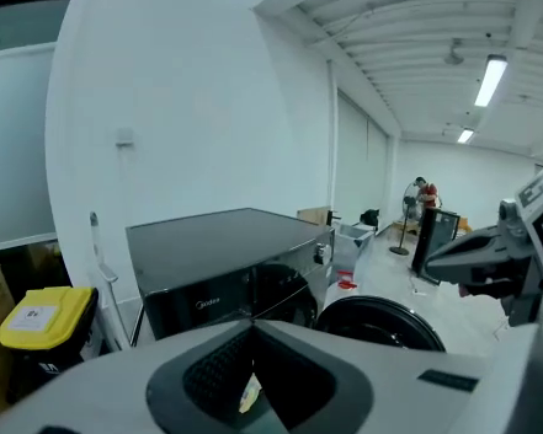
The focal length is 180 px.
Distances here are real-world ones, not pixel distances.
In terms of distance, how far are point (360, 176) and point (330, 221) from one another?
1637 mm

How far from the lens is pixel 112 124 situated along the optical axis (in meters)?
0.629

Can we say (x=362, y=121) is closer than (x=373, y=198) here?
Yes

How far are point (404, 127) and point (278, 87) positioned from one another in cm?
481.0

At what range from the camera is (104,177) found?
64.5cm

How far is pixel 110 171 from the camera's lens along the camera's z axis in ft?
2.175

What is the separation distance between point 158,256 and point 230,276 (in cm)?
18.5

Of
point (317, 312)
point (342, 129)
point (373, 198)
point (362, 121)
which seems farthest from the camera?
point (373, 198)

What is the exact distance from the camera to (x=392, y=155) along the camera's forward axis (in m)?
4.447

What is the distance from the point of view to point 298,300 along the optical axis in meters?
0.509

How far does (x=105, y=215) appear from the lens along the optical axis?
26.41 inches

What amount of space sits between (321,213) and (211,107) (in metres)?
1.485

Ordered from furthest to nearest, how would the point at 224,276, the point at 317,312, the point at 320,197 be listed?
the point at 320,197, the point at 317,312, the point at 224,276

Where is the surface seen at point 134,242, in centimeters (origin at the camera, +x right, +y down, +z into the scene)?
(-37.7, 6.9, 43.1)

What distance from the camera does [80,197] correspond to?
0.579 meters

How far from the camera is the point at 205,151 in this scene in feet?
3.275

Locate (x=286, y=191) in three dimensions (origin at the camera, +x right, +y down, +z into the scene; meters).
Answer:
(0.126, -0.219, 1.571)

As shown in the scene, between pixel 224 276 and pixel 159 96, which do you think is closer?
pixel 224 276

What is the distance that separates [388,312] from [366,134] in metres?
3.535

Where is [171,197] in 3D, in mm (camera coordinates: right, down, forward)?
(-529, -112, 905)

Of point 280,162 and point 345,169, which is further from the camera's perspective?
point 345,169

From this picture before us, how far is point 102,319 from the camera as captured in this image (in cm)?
61.9

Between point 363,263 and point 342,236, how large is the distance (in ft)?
1.403
